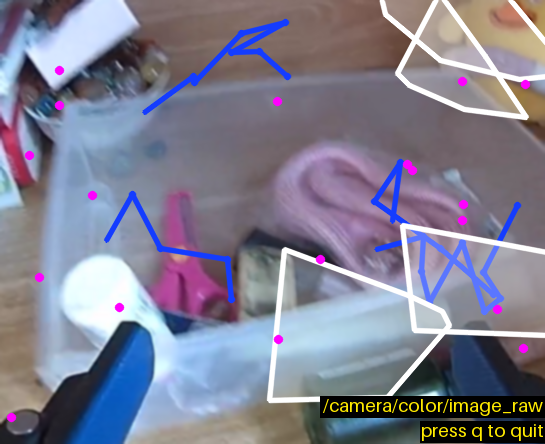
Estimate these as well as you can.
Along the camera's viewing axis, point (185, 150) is 27 centimeters out.
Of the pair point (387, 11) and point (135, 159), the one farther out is point (387, 11).
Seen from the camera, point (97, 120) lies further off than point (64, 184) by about 5 centimeters.
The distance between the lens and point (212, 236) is 27 centimeters.
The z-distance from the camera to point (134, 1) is 32 centimeters.
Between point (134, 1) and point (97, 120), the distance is 14 centimeters.
